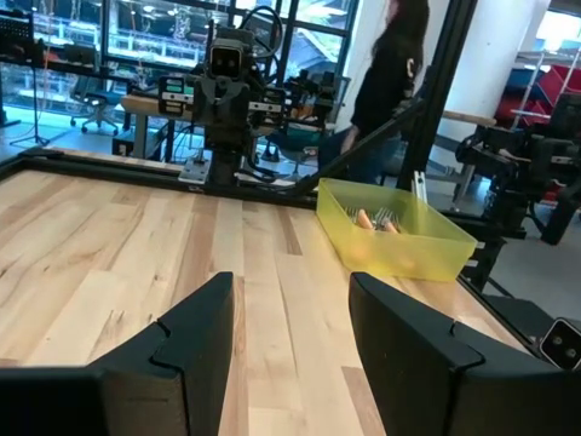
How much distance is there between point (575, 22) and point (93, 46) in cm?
460.0

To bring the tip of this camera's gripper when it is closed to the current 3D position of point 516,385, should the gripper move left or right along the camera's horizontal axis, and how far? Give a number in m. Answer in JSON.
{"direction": "right", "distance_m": 0.027}

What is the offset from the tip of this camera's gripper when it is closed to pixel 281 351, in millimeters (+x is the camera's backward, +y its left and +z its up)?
(-257, 10, -105)

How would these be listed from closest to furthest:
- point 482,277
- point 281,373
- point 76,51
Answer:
point 281,373
point 482,277
point 76,51

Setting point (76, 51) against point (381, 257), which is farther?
point (76, 51)

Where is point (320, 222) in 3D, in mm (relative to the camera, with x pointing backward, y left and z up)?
(-713, -51, -8)

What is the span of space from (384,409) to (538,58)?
15.681 ft

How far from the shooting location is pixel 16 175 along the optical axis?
24.78 inches

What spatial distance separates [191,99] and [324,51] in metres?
4.333

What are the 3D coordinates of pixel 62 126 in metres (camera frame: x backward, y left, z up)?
(-3.754, 2.307, 0.923)

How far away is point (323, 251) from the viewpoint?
602mm

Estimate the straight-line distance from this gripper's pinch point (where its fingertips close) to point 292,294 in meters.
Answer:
0.362

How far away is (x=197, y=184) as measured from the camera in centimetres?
72.9

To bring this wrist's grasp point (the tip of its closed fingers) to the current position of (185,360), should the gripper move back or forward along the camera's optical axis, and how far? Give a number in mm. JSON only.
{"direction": "back", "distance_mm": 50}

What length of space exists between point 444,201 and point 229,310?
4.114 metres

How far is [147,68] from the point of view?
3930 mm

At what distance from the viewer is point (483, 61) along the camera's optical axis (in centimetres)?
384.6

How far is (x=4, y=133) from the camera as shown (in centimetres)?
323.1

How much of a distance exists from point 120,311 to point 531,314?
2.513 m

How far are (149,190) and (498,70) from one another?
4118mm

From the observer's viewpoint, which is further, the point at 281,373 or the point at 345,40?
the point at 345,40

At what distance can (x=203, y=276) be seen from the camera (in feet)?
1.512

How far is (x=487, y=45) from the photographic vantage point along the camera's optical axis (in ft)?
12.513

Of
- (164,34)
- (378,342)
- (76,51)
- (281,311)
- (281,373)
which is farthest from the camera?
(164,34)

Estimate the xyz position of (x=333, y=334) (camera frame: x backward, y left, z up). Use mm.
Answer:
(-409, -43, -121)

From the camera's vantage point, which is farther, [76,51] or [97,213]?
[76,51]

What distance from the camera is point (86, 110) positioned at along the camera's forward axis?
12.425 ft
